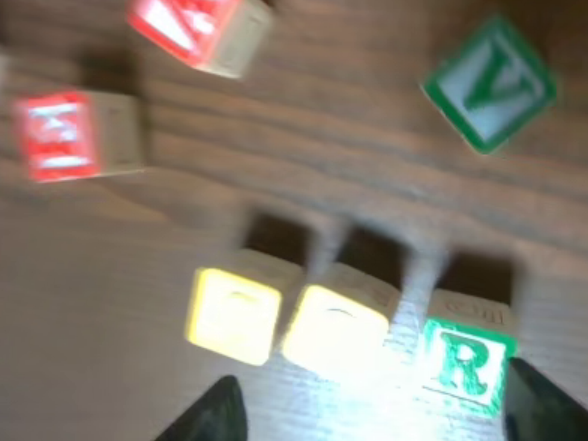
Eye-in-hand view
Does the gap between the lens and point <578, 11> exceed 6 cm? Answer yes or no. Yes.
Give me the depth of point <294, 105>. 18.7 cm.
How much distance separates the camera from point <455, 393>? 15.3 cm.
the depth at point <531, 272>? 16.7 cm.
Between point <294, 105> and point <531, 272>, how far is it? 10.8 cm.
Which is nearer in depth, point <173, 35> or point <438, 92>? Point <438, 92>.
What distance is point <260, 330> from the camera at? 17.4 cm.
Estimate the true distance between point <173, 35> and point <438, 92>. 8.8 cm.
